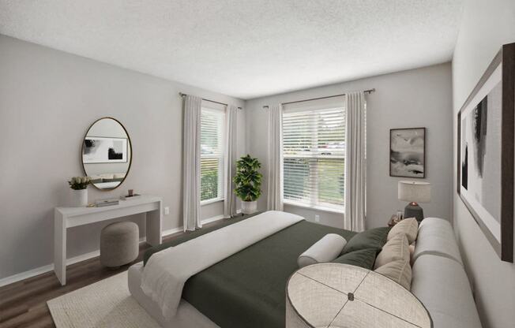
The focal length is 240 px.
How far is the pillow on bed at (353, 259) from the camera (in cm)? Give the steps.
Edge pixels: (333, 260), (372, 269)
Physical span ≈ 25.5 cm
Span in the image = √((372 - 333)² + (269 - 260)²) = 40 px
Distance = focal length · physical span / span in the image = 240 · 25.5 / 40 = 153.0 cm
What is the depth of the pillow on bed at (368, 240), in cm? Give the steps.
Edge pixels: (340, 254), (390, 227)
Physical span ≈ 43.9 cm
Span in the image = √((390 - 340)² + (254 - 227)²) = 57 px
Distance = focal length · physical span / span in the image = 240 · 43.9 / 57 = 184.8 cm
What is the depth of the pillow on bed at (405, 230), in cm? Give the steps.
Edge pixels: (388, 232), (418, 232)
Physical span ≈ 23.3 cm
Span in the image = 418 - 388 = 30 px
Distance = focal length · physical span / span in the image = 240 · 23.3 / 30 = 186.4 cm
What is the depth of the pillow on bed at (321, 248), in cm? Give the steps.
Edge pixels: (300, 267), (342, 236)
Physical span ≈ 37.4 cm
Span in the image = √((342 - 300)² + (267 - 236)²) = 52 px
Distance = focal length · physical span / span in the image = 240 · 37.4 / 52 = 172.6 cm
